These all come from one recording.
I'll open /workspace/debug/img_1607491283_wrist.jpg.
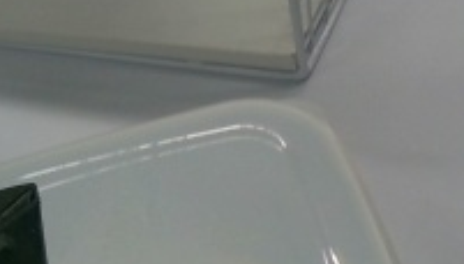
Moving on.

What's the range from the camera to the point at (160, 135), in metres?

0.241

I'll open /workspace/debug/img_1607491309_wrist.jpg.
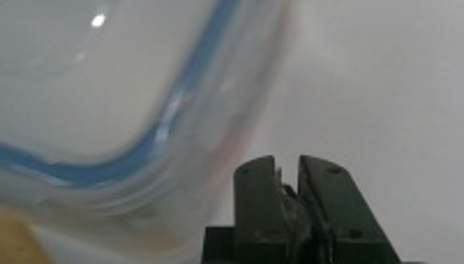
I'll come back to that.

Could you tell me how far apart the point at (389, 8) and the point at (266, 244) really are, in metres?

0.146

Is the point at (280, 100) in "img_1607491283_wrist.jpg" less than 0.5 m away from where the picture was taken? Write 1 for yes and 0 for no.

1

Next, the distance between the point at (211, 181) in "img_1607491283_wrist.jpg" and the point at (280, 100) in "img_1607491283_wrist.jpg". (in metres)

0.054

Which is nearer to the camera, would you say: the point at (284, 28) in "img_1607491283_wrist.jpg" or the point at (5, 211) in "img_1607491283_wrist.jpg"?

point at (5, 211) in "img_1607491283_wrist.jpg"

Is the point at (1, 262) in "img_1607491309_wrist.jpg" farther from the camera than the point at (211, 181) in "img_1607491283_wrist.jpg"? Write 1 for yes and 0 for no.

0

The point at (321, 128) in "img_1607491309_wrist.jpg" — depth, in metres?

0.172

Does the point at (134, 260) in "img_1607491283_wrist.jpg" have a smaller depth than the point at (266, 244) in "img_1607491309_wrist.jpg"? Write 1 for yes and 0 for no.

0

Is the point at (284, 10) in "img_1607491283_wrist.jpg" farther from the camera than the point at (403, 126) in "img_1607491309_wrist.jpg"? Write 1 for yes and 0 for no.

1

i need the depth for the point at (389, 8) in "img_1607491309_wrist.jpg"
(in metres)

0.196

